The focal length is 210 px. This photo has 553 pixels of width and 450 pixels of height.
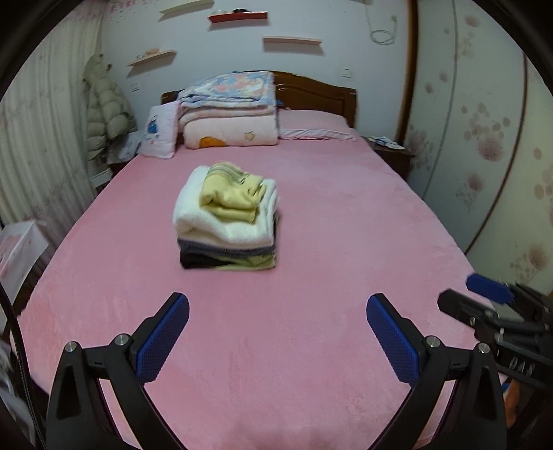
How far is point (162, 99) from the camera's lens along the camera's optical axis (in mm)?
1466

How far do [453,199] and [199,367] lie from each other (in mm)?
1801

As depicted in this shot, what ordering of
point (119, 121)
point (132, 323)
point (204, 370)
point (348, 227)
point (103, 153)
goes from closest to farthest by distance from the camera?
point (204, 370) < point (132, 323) < point (348, 227) < point (119, 121) < point (103, 153)

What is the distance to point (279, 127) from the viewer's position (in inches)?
58.22

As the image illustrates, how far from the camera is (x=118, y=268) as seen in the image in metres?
0.56

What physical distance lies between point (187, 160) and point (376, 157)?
48.72 inches

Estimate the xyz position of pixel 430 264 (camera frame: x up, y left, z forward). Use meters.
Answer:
(-0.104, -0.549, 0.599)

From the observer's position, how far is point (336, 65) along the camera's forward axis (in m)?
1.40

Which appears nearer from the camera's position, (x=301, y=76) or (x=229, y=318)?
(x=229, y=318)

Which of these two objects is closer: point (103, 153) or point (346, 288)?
point (346, 288)

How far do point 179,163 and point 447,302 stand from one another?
1.34 metres

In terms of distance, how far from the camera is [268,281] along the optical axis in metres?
0.57

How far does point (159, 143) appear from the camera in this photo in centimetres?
116.1

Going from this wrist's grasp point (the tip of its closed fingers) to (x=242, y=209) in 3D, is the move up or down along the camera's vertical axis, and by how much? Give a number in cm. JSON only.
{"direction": "up", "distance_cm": 10.1}

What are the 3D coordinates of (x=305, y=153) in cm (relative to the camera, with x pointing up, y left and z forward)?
(51.3, -18.6, 126.0)

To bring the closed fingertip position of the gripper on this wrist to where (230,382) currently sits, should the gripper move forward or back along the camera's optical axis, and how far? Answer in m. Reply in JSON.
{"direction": "forward", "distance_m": 0.225}

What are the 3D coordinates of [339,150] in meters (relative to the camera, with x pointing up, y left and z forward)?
(0.579, -0.436, 1.325)

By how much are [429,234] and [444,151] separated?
1.10 meters

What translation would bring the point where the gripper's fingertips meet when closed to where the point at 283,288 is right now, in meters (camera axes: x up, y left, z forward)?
(-0.107, -0.021, 0.421)

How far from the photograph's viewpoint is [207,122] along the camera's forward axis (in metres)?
1.18

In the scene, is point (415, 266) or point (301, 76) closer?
point (415, 266)

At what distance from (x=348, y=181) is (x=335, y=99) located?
1082 mm

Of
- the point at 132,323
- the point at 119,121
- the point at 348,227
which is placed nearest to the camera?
the point at 132,323

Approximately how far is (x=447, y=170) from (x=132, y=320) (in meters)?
2.04

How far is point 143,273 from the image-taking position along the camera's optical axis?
0.56 metres

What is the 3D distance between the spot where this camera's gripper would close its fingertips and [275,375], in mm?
353

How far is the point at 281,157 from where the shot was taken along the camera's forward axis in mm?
1191
